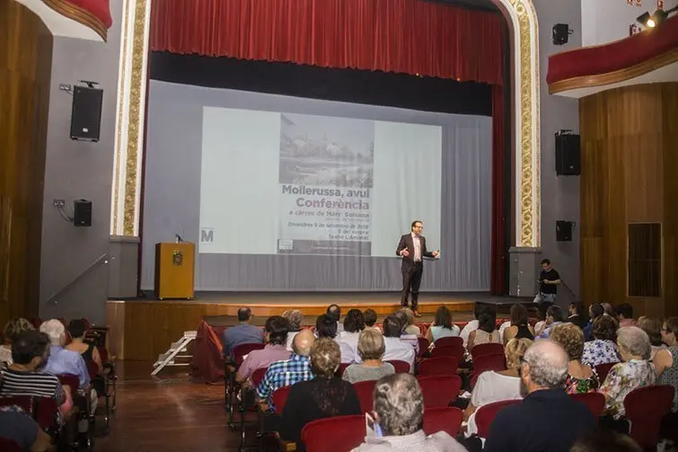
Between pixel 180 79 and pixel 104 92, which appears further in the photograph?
pixel 180 79

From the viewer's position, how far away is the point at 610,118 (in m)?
10.4

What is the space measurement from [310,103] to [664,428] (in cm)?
924

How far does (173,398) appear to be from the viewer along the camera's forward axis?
6.14m

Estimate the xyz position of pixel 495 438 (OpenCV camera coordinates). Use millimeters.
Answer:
(547, 746, 2230)

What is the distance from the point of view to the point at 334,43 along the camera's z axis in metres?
10.4

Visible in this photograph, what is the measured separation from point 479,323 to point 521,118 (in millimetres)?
6543

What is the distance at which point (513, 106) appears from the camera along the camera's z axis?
1134cm

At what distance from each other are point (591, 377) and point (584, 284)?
782cm

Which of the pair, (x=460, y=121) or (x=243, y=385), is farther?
(x=460, y=121)

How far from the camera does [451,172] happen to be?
1298cm

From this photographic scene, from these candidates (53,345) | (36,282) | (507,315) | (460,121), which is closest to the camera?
(53,345)

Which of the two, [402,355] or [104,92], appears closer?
[402,355]

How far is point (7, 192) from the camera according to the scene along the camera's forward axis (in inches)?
281

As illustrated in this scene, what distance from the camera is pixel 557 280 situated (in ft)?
32.0

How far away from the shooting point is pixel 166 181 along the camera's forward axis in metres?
10.9

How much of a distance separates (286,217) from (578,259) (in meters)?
5.15

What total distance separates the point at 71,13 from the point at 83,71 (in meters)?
1.15

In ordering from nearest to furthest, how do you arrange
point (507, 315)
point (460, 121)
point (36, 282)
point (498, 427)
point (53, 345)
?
point (498, 427) < point (53, 345) < point (36, 282) < point (507, 315) < point (460, 121)

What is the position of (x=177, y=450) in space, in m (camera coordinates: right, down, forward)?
(-1.10, 1.53, 4.35)

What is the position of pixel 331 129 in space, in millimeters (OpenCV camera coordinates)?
(-134, -1797, 11906)

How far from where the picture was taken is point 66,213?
854 cm

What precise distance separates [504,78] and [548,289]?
407 centimetres
